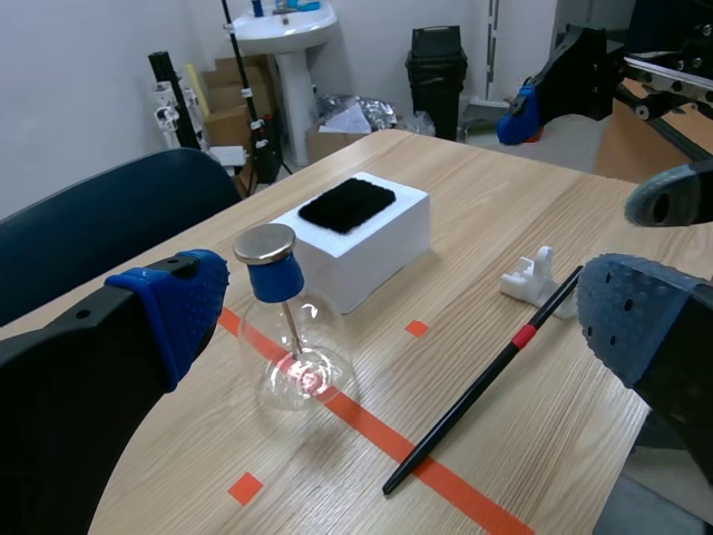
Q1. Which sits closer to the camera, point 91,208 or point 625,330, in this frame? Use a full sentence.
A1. Comparing point 91,208 and point 625,330, the smaller distance from the camera belongs to point 625,330.

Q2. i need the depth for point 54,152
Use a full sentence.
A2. Looking through the camera, point 54,152 is about 144 centimetres away.

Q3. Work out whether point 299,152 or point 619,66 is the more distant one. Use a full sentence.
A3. Between point 299,152 and point 619,66, the more distant from the lens is point 299,152.

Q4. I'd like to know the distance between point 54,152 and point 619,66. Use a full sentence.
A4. The actual distance between point 54,152 and point 619,66 is close to 168 centimetres.

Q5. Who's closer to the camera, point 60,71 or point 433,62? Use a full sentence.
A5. Looking at point 60,71 and point 433,62, the camera sits closer to point 60,71.

